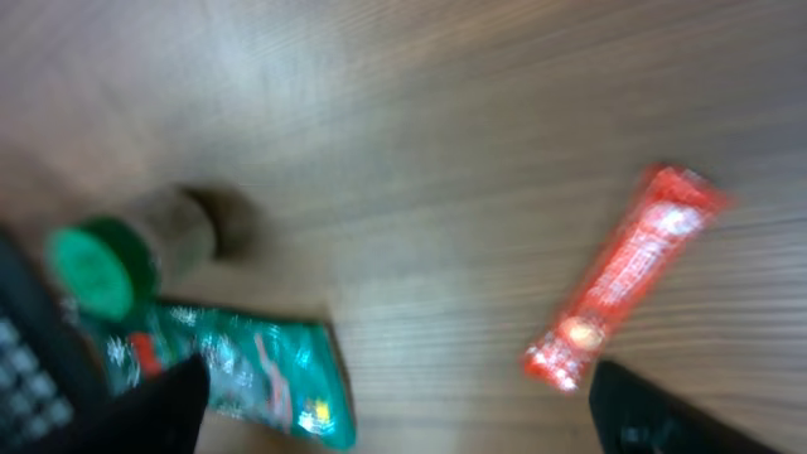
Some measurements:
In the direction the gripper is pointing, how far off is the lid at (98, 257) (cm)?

about 15.7 cm

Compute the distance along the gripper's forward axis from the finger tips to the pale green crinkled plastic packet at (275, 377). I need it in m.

about 0.202 m

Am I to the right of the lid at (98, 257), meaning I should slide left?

yep

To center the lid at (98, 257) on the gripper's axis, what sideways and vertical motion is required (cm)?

left 19.6 cm, then down 5.7 cm

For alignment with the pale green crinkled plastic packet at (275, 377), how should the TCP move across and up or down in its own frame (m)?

left 0.112 m, then down 0.204 m

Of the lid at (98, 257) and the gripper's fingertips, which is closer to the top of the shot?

the lid at (98, 257)

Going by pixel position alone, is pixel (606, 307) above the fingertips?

yep

